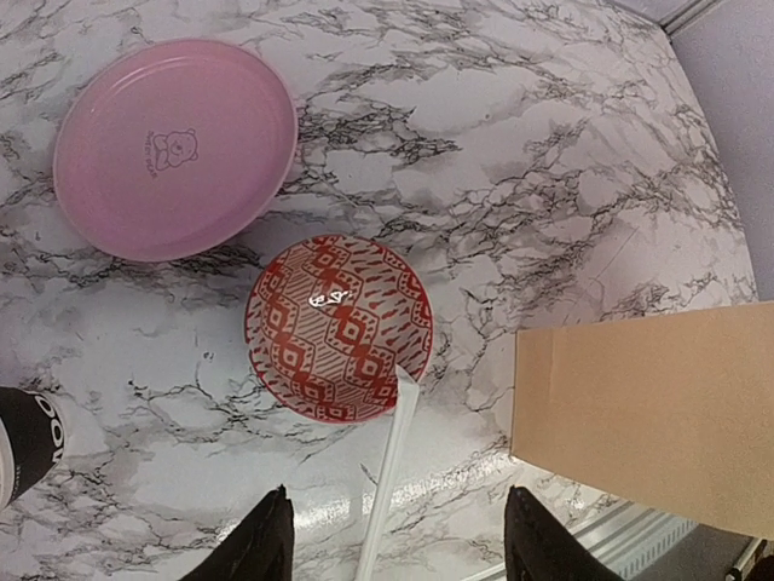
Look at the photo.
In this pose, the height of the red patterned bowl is five centimetres.
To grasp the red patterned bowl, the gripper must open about twelve centimetres.
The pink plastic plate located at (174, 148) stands two centimetres high.
